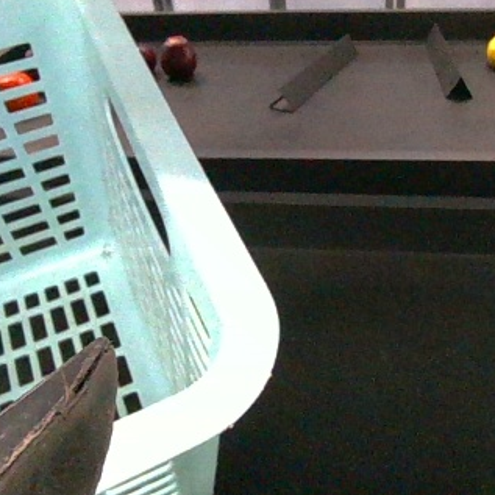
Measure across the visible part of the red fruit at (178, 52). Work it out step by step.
Real span ≈ 8.6 cm
Edges: (178, 36), (178, 80)
Span in pixels = 80 - 36 = 44 px
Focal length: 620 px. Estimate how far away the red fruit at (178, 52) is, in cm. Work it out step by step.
Depth = focal length × real span / span in pixels = 620 × 8.6 / 44 = 121.2 cm
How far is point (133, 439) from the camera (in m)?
0.170
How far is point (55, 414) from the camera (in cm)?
7.9
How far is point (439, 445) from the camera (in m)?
0.556
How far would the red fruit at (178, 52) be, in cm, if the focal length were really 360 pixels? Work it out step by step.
Depth = focal length × real span / span in pixels = 360 × 8.6 / 44 = 70.4 cm
